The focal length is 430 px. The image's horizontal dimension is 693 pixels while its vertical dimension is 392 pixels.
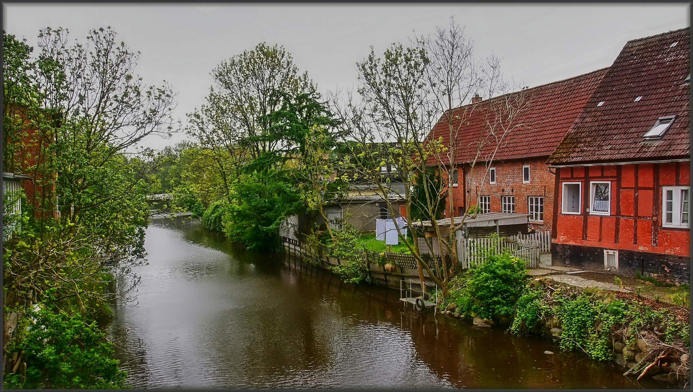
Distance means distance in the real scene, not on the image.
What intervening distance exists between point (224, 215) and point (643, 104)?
103 feet

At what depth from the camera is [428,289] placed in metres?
16.4

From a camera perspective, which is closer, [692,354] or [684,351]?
[692,354]

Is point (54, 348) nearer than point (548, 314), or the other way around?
point (54, 348)

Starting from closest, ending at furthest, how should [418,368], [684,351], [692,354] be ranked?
[692,354] < [684,351] < [418,368]

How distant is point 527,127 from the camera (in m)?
21.3

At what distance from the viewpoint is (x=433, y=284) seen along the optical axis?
16266mm

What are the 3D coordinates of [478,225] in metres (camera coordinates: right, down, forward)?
(5.09, 1.16, 16.61)

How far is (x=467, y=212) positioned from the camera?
47.8 ft

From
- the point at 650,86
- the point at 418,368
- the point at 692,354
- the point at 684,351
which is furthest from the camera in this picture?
the point at 650,86

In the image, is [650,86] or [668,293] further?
[650,86]

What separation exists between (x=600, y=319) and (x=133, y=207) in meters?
13.3

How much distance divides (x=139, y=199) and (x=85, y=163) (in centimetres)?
186

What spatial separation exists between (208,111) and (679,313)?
33048 mm

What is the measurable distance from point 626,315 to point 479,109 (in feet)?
47.3

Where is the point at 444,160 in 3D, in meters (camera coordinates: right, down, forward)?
(5.37, -1.94, 23.61)

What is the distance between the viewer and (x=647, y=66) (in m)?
15.1

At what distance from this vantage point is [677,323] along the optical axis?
912 centimetres

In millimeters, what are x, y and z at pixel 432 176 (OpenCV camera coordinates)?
(4266, -943, 21297)

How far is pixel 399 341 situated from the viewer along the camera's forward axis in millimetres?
12664

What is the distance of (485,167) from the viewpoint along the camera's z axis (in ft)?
73.7

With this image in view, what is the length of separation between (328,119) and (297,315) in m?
12.4

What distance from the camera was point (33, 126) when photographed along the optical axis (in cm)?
1162
